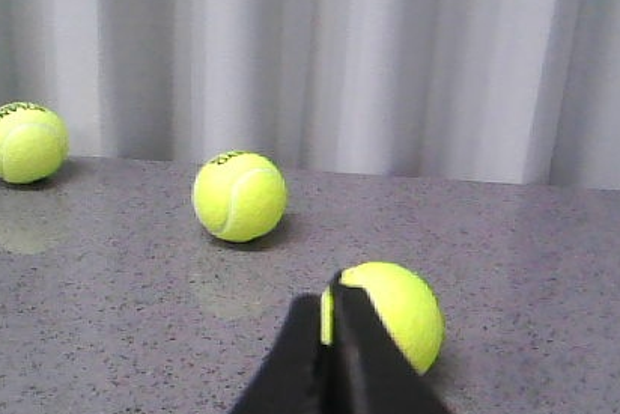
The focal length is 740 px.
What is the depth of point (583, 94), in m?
0.70
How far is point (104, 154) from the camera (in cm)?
68.6
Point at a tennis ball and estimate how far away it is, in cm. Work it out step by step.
Pixel: (240, 196)
Edges: (193, 196), (286, 196)
Span in the image = 286 - 193 = 93 px
Actual span: about 6.7 cm
Depth = focal length * actual span / span in the image = 740 * 6.7 / 93 = 53.3 cm
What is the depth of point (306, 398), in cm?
8.3
